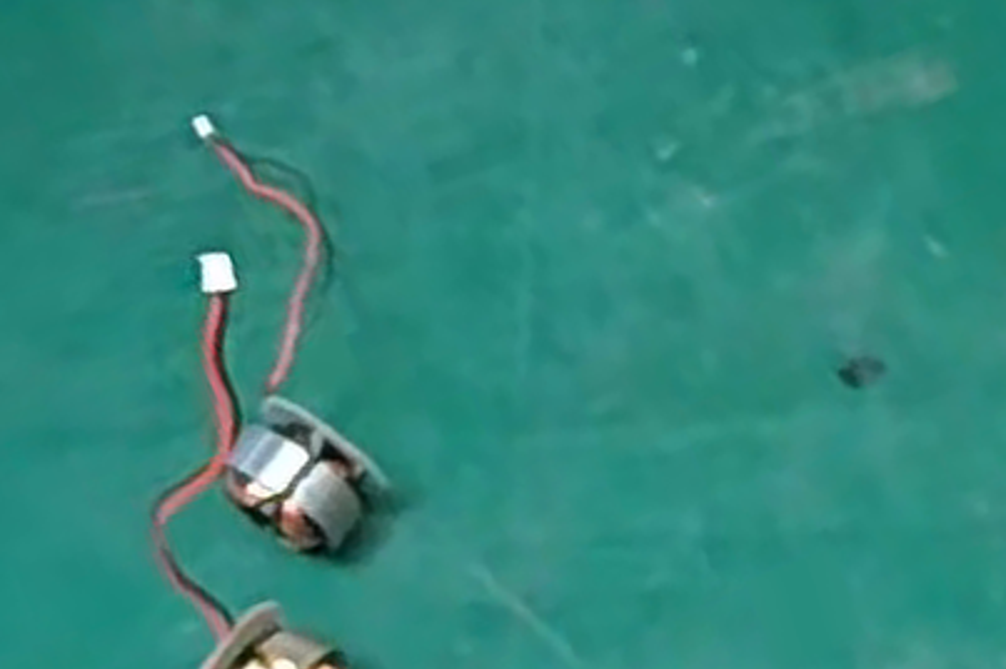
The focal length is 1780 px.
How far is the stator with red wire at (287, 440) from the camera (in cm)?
39.6
